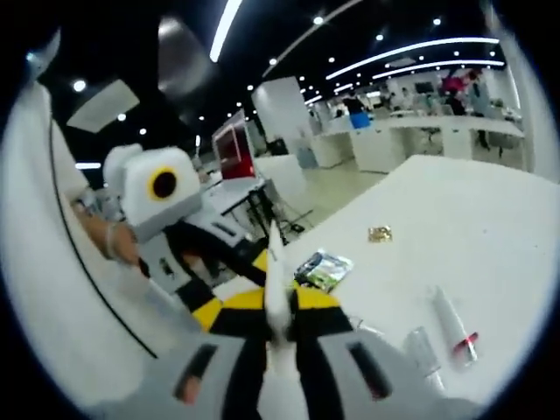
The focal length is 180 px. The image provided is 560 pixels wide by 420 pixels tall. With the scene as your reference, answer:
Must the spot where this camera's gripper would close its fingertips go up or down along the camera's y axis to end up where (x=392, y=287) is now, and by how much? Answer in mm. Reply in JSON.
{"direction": "down", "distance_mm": 99}

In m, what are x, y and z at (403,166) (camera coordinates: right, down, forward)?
(0.605, -0.204, 0.742)

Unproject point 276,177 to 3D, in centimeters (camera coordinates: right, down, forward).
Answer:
(-4.6, -34.1, 201.0)

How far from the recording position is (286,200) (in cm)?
212.9

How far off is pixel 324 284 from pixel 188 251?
0.974ft

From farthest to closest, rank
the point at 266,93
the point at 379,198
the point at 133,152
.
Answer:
the point at 266,93 → the point at 379,198 → the point at 133,152

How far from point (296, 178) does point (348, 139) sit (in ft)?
7.463

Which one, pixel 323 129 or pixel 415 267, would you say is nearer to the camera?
pixel 415 267

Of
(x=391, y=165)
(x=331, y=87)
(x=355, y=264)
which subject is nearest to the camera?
(x=355, y=264)

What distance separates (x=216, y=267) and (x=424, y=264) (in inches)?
60.97

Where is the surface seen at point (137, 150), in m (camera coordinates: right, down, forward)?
(-0.135, -0.054, 0.128)

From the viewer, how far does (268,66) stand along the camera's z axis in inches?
128.11

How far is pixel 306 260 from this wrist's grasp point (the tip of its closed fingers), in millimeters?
350

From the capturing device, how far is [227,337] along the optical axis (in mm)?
60

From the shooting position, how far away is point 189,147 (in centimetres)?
429.9

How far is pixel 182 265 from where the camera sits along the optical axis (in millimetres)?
124

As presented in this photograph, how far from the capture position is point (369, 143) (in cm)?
244.5

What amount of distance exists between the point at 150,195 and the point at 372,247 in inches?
17.76

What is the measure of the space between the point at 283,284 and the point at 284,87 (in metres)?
5.086

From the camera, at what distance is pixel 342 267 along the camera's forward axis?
1.281ft

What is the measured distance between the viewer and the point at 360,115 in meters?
2.486

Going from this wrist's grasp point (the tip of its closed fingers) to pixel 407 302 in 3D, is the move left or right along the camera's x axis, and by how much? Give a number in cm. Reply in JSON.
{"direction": "right", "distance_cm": 21.6}

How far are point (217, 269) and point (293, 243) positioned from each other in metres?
1.210

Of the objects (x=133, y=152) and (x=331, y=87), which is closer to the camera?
(x=133, y=152)

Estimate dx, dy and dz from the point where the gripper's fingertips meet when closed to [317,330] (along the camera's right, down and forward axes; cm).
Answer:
(0.4, -0.2, -6.2)

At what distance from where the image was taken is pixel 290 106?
4223 mm

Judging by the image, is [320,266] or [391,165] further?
[391,165]
